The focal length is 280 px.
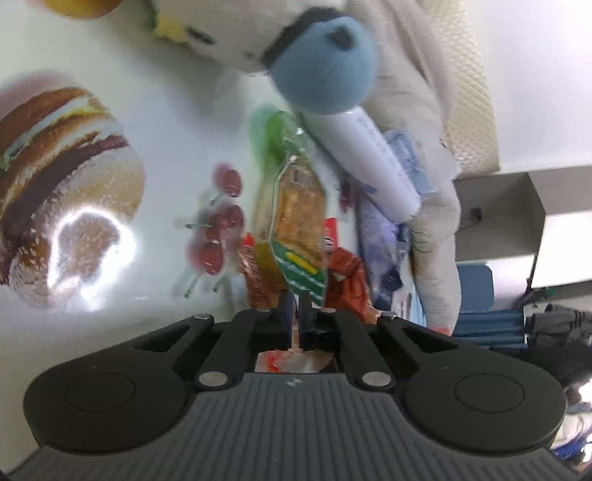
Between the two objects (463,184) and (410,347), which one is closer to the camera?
(410,347)

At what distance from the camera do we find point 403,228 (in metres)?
0.38

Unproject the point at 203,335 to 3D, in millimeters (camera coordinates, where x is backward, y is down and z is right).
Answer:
(-87, 35, -32)

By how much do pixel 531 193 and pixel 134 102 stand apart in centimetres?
217.9

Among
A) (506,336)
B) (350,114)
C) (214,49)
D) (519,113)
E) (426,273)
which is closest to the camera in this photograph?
(214,49)

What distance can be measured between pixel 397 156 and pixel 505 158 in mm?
1816

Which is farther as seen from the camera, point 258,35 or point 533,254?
point 533,254

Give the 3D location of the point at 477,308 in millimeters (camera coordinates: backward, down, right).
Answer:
(-1458, 490, 1166)

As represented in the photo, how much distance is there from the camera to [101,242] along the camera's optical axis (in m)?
0.10

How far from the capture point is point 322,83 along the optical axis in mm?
129

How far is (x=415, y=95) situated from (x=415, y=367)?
48.3cm

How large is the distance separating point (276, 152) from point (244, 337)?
17.1 centimetres

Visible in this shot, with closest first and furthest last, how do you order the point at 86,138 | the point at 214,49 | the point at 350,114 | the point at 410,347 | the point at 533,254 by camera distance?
the point at 410,347 → the point at 86,138 → the point at 214,49 → the point at 350,114 → the point at 533,254

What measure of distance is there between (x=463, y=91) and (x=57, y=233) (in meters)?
1.87

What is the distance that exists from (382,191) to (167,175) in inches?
10.07

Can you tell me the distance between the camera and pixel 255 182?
0.651ft

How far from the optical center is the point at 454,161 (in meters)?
0.43

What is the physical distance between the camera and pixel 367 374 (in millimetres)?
62

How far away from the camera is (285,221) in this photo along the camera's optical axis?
199 millimetres

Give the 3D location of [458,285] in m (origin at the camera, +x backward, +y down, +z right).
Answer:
(-0.874, 0.191, 0.592)

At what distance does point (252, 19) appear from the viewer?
0.10m

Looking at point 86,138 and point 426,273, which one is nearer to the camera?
point 86,138

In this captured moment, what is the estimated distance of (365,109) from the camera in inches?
16.07
